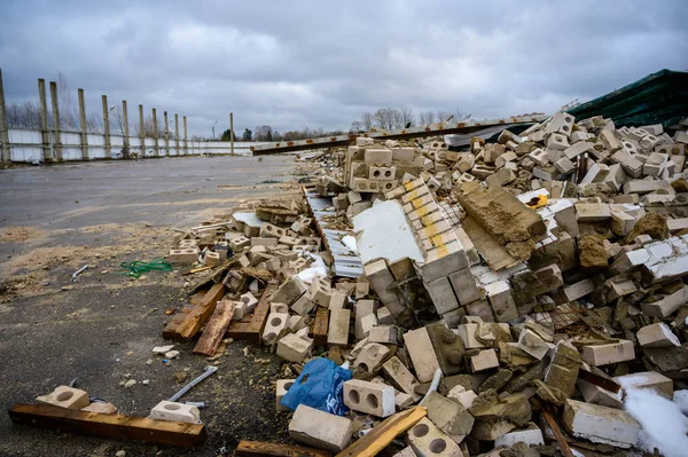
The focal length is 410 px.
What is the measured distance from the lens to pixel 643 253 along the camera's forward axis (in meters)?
3.84

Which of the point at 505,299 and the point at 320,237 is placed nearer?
the point at 505,299

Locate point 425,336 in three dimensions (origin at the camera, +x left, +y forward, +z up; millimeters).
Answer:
(-678, 3396, -891)

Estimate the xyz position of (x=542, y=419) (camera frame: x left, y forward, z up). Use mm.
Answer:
(-1402, 2895, -1350)

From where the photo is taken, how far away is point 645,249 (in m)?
3.85

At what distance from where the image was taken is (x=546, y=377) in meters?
3.06

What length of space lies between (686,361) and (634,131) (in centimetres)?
678

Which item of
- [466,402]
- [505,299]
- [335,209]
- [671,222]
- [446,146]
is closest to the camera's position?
[466,402]

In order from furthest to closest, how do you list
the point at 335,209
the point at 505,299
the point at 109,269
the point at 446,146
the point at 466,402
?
the point at 446,146 → the point at 335,209 → the point at 109,269 → the point at 505,299 → the point at 466,402

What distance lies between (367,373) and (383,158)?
4826 millimetres

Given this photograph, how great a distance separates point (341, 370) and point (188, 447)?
1214mm

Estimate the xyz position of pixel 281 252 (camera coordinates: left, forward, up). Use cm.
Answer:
(94, 620, -36)

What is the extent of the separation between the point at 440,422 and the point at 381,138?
1010cm

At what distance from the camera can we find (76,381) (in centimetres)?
358

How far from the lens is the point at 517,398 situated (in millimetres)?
2857

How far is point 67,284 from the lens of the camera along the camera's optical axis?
5680 mm

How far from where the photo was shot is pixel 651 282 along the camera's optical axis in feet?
12.3

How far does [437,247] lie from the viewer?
3594 mm

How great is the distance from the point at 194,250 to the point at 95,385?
126 inches

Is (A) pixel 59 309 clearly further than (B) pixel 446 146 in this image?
No

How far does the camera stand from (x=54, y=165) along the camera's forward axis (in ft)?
93.3

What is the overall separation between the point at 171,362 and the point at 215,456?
54.7 inches
